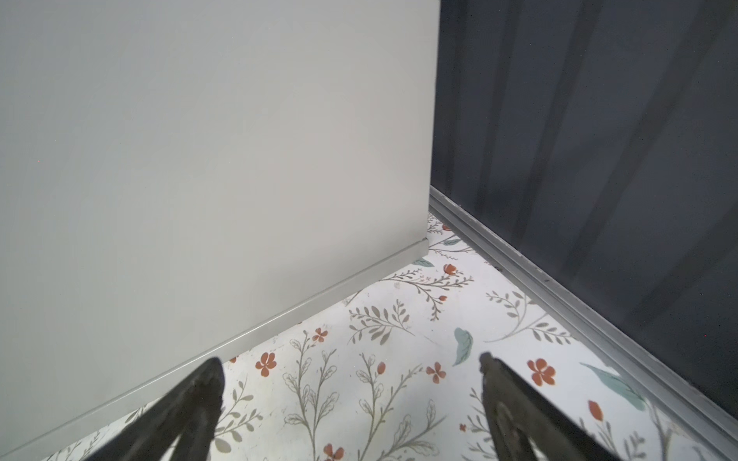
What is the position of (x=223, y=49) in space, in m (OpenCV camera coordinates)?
(-0.061, -0.070, 0.103)

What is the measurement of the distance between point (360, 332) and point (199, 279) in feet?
0.405

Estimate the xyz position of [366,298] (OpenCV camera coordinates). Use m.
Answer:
(-0.004, 0.057, 0.237)

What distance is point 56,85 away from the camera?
0.086m

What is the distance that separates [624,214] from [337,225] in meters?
0.208

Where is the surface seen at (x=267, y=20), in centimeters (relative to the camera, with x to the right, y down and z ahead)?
(-4.3, -8.3, 10.5)

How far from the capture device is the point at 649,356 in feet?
0.662

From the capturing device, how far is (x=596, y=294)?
0.781 feet

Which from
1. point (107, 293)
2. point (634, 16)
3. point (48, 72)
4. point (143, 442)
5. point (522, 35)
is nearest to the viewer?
point (143, 442)

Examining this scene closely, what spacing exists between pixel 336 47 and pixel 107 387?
0.811 feet

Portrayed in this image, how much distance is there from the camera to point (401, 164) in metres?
0.185

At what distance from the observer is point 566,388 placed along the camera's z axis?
0.585 feet

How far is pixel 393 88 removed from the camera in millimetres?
150

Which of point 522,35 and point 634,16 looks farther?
point 522,35

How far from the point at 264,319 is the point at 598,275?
27.9 centimetres

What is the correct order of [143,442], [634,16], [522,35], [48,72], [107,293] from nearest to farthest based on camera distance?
1. [143,442]
2. [48,72]
3. [107,293]
4. [634,16]
5. [522,35]

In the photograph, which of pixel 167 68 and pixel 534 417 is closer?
pixel 534 417

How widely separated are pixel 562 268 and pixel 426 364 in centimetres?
16.4

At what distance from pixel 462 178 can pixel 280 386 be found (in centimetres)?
29.2

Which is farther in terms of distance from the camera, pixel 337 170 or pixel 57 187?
pixel 337 170

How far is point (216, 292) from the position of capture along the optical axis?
17.0cm

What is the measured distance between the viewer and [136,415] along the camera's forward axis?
18.7cm

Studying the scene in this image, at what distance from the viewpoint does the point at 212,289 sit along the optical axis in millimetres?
167
